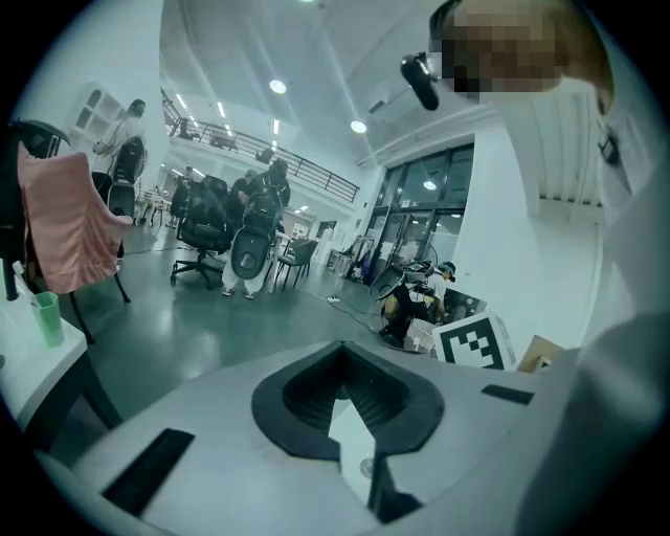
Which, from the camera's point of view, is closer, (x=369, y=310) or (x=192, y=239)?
(x=192, y=239)

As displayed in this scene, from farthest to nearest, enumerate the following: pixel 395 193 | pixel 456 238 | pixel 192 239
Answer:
1. pixel 395 193
2. pixel 456 238
3. pixel 192 239

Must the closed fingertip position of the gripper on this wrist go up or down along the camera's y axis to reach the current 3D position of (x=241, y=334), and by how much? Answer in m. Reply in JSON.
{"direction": "down", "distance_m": 0.454}

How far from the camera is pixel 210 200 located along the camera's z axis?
145.7cm

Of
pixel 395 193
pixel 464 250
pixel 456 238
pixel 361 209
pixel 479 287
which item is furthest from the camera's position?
pixel 361 209

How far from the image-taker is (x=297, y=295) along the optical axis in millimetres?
2153

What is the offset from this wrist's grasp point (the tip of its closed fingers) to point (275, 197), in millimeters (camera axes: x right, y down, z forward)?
(-590, -686, 1231)

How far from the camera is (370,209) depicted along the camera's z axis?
17.841ft

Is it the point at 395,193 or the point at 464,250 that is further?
the point at 395,193

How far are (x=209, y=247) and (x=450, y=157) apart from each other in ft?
17.790

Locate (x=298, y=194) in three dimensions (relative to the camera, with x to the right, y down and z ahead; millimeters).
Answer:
(-1469, -2636, 5445)

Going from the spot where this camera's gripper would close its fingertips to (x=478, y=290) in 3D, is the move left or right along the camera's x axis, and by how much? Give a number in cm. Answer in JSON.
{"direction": "right", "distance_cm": 221.8}

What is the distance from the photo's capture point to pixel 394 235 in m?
4.403

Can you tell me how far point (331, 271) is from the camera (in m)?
5.072

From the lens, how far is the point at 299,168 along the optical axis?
520.0cm

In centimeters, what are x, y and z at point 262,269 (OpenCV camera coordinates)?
(-77.7, 4.2, 151.1)

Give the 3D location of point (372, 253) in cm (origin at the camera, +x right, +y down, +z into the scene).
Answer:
(103.2, -35.7, 479.3)

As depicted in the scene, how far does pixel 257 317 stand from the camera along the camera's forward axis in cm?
128.5

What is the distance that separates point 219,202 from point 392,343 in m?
2.593

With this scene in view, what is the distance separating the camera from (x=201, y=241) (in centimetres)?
121.8

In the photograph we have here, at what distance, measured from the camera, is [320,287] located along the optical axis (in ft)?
9.697

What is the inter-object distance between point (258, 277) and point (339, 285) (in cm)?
236.1

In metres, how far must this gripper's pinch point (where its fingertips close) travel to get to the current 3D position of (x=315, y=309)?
1.910

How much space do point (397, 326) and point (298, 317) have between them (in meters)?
1.075

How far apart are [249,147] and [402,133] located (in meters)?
5.242

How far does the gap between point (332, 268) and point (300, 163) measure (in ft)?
13.375

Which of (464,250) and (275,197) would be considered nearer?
(275,197)
